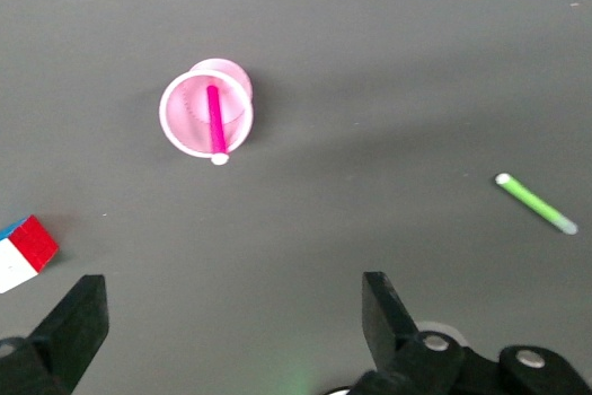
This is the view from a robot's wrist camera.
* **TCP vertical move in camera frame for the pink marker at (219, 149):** up
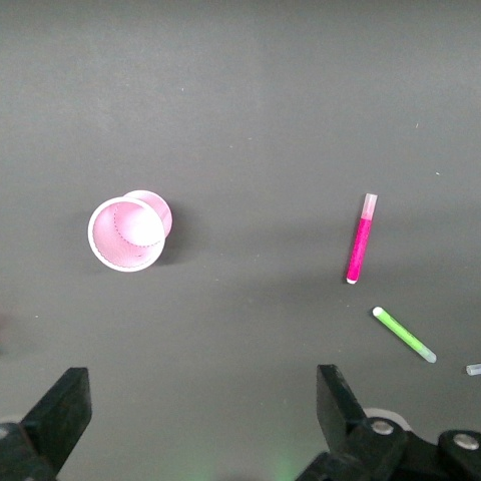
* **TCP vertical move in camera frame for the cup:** up
